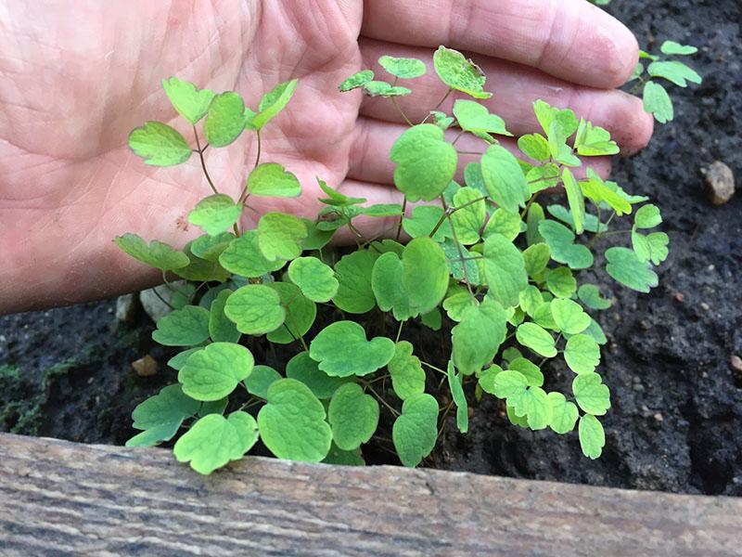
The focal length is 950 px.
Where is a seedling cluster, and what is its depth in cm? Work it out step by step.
Pixel: (390, 284)
Edges: (153, 336), (661, 221)
Size in the image = √((661 - 153)² + (336 - 221)²) = 521 px
Real size ≈ 13.3 cm
Depth = focal length · real size / size in the image = 950 · 13.3 / 521 = 24.3 cm
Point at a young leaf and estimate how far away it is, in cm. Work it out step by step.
Pixel: (350, 350)
Edges: (309, 346), (393, 355)
Size in the image = √((393 - 309)² + (355 - 346)²) = 84 px
Real size ≈ 2.1 cm
Depth = focal length · real size / size in the image = 950 · 2.1 / 84 = 23.8 cm
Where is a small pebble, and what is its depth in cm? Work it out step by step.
Pixel: (719, 182)
Edges: (715, 161), (722, 204)
Size in the image = √((722 - 715)² + (204 - 161)²) = 44 px
Real size ≈ 1.6 cm
Depth = focal length · real size / size in the image = 950 · 1.6 / 44 = 34.5 cm
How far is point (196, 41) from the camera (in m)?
0.284
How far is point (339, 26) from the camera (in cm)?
31.0
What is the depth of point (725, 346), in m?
0.305
